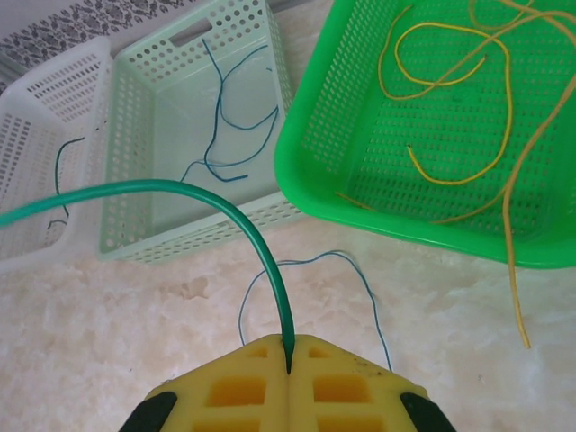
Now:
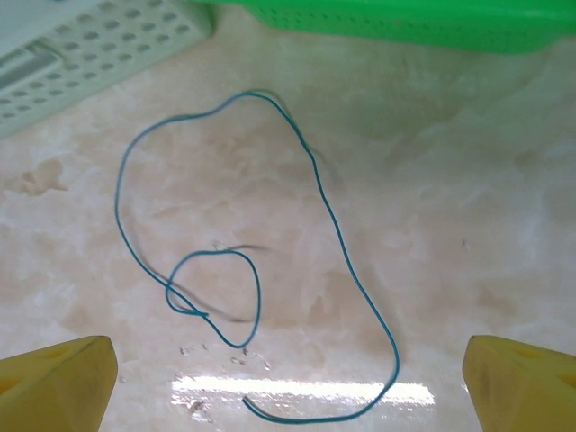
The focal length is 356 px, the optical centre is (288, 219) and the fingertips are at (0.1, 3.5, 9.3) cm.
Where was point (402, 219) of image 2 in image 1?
[434, 352]
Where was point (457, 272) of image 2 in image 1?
[474, 399]
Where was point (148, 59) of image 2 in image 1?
[273, 224]
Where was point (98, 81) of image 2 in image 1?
[241, 234]
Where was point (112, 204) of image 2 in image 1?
[238, 312]
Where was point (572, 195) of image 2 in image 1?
[561, 353]
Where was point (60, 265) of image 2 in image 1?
[194, 350]
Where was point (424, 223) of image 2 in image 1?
[450, 358]
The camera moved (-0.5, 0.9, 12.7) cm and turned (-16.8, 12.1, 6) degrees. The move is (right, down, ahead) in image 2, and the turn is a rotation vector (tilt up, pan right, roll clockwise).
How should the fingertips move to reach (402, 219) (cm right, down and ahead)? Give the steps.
Match in image 1: (434, 352)
Lens distortion: small
Corrected for the turn = (434, 352) rotated by (16.8, -12.1, -6) degrees = (353, 227)
Parallax in x = 353 − 402 = -49 px
Pixels from centre = 353 − 288 = 65 px
Depth = (focal length × move right − pixels from centre × move ahead) / parallax = (356 × (-0.5) − 65 × 12.7) / (-49) = (-178 − 825.5) / (-49) = -1003.5 / (-49) = 20.5 cm
Right of the camera = (x − centre x) × depth / focal length = (402 − 288) × 20.5 / 356 = 6.6 cm
Down from the camera = (y − centre y) × depth / focal length = (219 − 219) × 20.5 / 356 = 0.0 cm
Offset = (right, down, depth) − fingertips = (6.6, 0.0, 20.5) − (0.1, 3.5, 9.3) = (6.5, -3.5, 11.2) cm
Between the fingers? no
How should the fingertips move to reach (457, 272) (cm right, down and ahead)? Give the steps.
Match in image 1: (474, 399)
Lens distortion: small
Corrected for the turn = (474, 399) rotated by (16.8, -12.1, -6) degrees = (385, 260)
Parallax in x = 385 − 457 = -72 px
Pixels from centre = 385 − 288 = 97 px
Depth = (focal length × move right − pixels from centre × move ahead) / parallax = (356 × (-0.5) − 97 × 12.7) / (-72) = (-178 − 1231.9) / (-72) = -1409.9 / (-72) = 19.6 cm
Right of the camera = (x − centre x) × depth / focal length = (457 − 288) × 19.6 / 356 = 9.3 cm
Down from the camera = (y − centre y) × depth / focal length = (272 − 219) × 19.6 / 356 = 2.9 cm
Offset = (right, down, depth) − fingertips = (9.3, 2.9, 19.6) − (0.1, 3.5, 9.3) = (9.2, -0.6, 10.3) cm
Between the fingers? no
